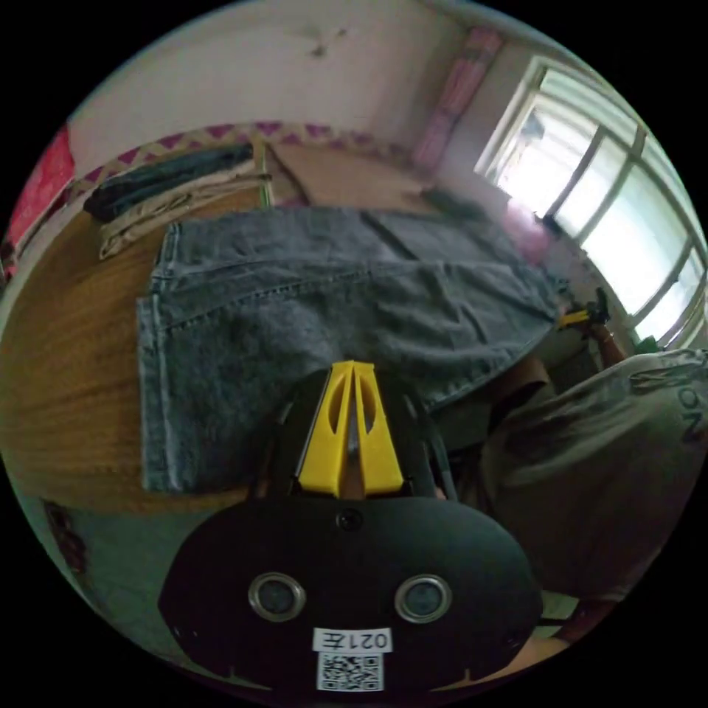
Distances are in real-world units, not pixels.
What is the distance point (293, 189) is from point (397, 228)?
0.427m

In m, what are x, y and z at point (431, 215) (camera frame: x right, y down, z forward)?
(0.309, -0.613, 0.732)

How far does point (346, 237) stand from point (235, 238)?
25.8 cm

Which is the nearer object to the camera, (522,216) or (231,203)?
(231,203)

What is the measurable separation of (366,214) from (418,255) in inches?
9.13

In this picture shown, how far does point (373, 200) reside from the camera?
693 millimetres

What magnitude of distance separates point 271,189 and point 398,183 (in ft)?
3.200

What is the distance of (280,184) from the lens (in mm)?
611

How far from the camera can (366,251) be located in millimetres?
446

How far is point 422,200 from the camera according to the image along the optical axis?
96.7cm

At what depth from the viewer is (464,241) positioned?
2.334 ft

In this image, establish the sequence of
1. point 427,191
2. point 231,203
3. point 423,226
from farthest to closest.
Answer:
point 427,191, point 423,226, point 231,203

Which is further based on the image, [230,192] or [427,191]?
[427,191]

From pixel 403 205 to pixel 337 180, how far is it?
332 millimetres

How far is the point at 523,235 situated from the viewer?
118.2 cm

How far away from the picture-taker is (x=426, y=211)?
2.730 feet

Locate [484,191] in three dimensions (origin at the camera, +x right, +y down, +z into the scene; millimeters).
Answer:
(1409, -1886, 1611)

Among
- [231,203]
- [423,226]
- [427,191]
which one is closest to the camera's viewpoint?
[231,203]

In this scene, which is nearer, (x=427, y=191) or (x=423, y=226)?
(x=423, y=226)

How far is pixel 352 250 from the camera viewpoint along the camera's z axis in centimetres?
43.5

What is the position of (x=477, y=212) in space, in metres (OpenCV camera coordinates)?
(0.662, -0.817, 0.874)

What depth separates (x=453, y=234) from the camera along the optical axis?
0.702m

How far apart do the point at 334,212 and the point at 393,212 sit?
0.819ft
